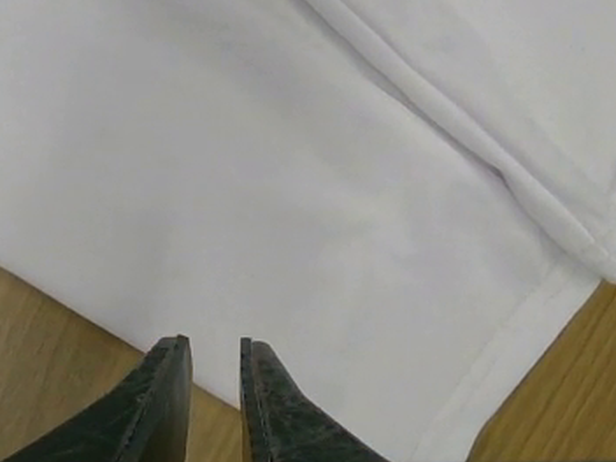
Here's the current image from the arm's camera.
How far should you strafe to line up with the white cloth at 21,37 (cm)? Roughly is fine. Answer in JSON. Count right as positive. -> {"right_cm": -5}
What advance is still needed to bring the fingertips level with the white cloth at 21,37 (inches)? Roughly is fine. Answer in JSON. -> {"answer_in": 3}
